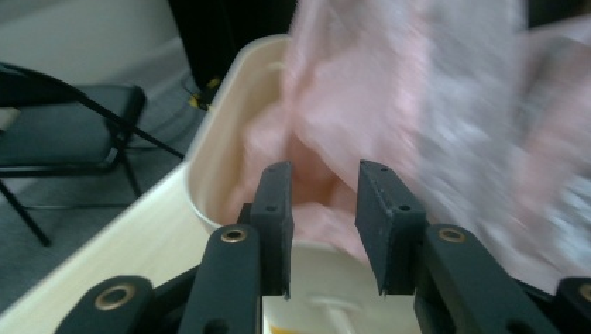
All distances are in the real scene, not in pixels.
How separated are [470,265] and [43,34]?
66.33 inches

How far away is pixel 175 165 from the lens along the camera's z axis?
139.3 centimetres

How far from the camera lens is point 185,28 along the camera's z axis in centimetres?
135.5

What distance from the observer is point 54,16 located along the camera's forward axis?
4.096ft

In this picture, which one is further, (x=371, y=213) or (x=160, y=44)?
(x=160, y=44)

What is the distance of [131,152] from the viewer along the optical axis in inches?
57.02

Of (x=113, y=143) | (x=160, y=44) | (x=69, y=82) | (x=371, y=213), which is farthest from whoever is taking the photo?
(x=160, y=44)

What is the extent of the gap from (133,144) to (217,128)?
1510mm

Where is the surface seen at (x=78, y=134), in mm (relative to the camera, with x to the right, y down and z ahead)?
(-665, -99, 927)

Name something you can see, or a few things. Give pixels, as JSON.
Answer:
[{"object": "pink bag", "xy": [419, 104]}]

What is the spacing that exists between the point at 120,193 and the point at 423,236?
1.450 m

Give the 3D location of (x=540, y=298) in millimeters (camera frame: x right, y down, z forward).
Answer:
(50, 27, 61)

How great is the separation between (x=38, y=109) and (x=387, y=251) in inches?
50.75

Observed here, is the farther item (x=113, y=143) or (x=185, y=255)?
(x=113, y=143)

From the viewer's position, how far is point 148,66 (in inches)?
67.66

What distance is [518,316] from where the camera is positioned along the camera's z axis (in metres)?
0.048

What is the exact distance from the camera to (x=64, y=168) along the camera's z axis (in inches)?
34.60

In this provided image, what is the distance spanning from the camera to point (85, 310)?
5.2 centimetres
